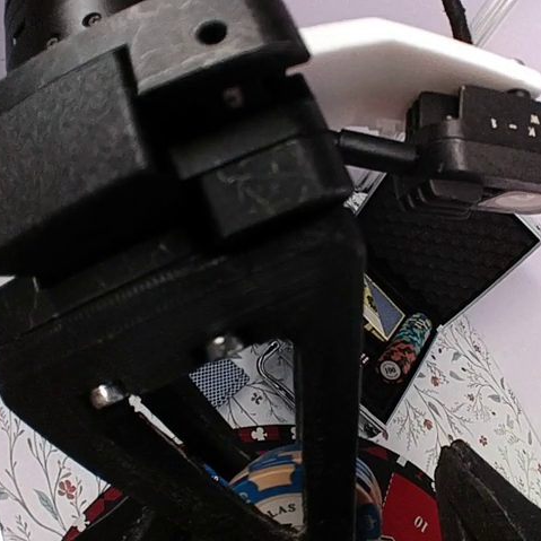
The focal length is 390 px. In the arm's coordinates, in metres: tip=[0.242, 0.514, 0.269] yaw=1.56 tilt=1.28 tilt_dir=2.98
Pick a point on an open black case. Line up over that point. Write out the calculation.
Open black case: pixel (450, 259)
Going straight down, the gripper lands at: (180, 532)
Error right in the picture ≈ 0.257 m
Error up in the picture ≈ 0.321 m
Picture right, in the arm's axes = (cos(yaw), sin(yaw)) = (cos(1.56), sin(1.56)) = (0.011, 1.000)
Picture up, in the arm's axes = (-sin(yaw), cos(yaw)) = (-1.000, 0.011)
Move = error right × picture right + error up × picture up = 0.257 × (0.011, 1.000) + 0.321 × (-1.000, 0.011) = (-0.318, 0.261) m
New position = tip + move = (0.242, 0.514) + (-0.318, 0.261) = (-0.076, 0.775) m
Distance to move = √((-0.318)² + 0.261²) = 0.411 m
Lined up before the move (within 0.02 m)? 0.411 ≥ 0.02, so no
